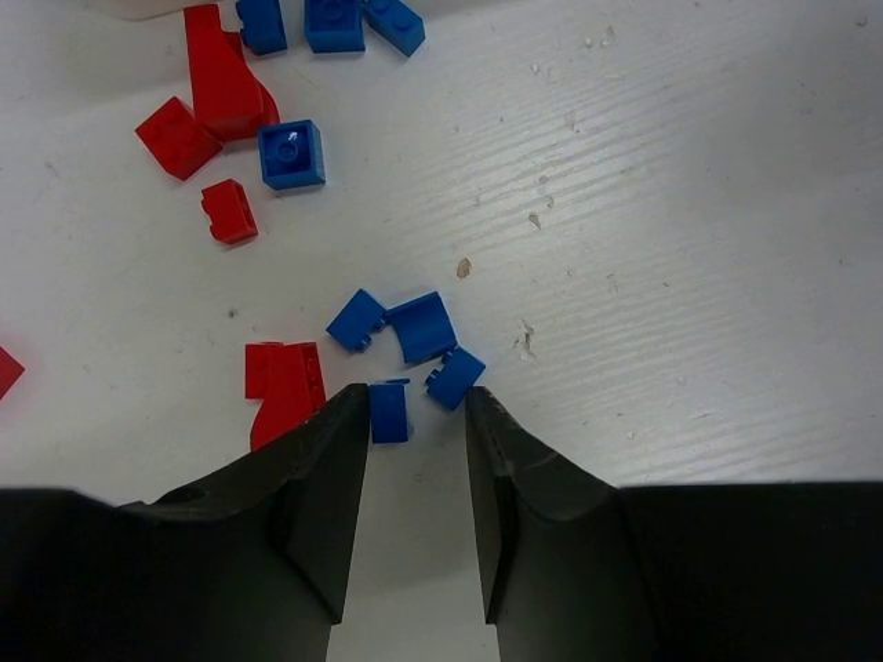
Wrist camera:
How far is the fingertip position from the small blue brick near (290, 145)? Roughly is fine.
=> ~3 inches
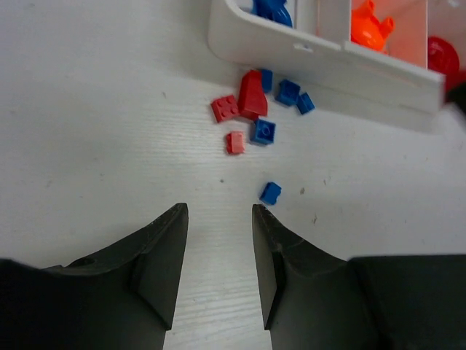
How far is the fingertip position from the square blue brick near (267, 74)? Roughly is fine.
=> ~5 inches
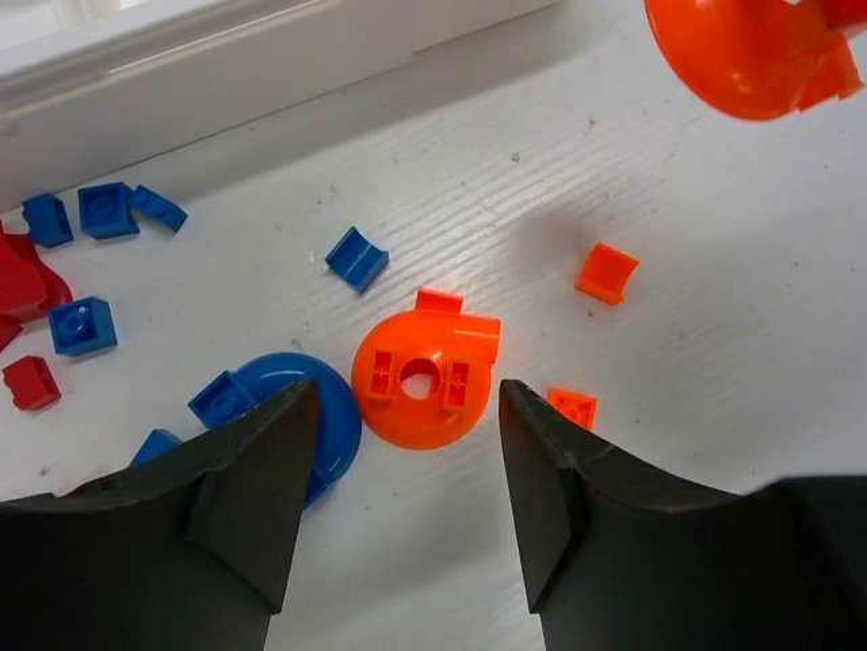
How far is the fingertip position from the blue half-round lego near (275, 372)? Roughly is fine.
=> ~2 inches
